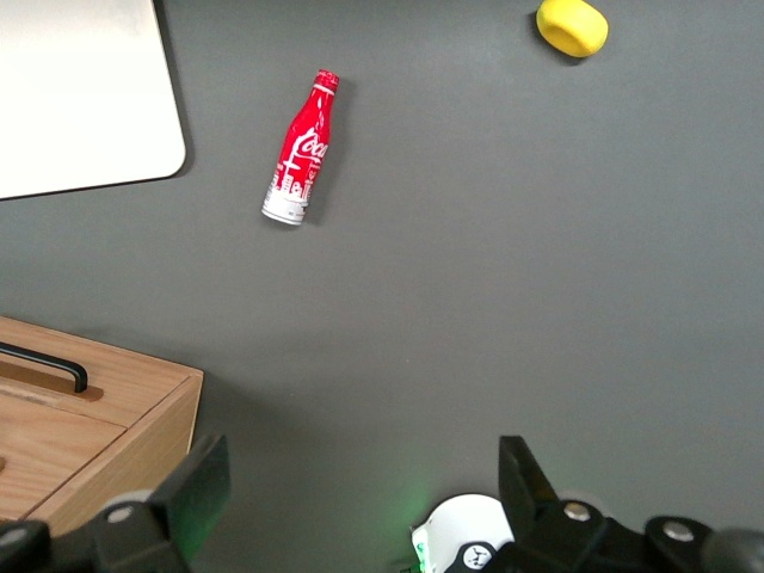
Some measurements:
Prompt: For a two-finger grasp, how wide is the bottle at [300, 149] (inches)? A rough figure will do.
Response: approx. 2 in

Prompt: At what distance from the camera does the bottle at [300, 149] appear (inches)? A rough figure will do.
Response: approx. 22 in

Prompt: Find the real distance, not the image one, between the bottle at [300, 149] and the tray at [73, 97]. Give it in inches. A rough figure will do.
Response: approx. 12 in

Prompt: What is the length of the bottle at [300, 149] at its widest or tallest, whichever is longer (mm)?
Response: approx. 187 mm

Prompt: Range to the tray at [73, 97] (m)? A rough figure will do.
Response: approx. 0.58 m

